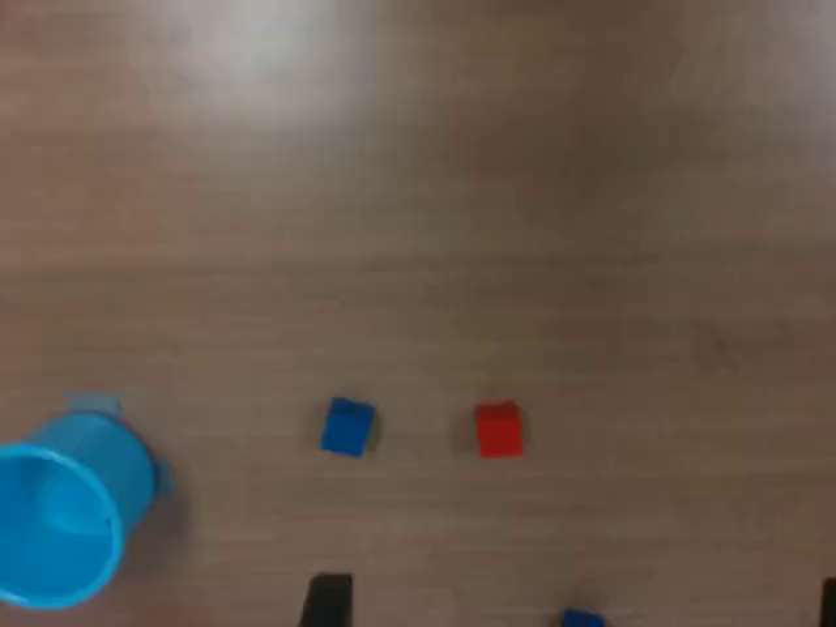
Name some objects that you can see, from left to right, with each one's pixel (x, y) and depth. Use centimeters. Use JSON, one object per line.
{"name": "blue cup", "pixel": [73, 493], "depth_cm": 50.7}
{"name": "blue cube", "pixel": [349, 423], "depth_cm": 46.9}
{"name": "red cube", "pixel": [499, 431], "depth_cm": 46.4}

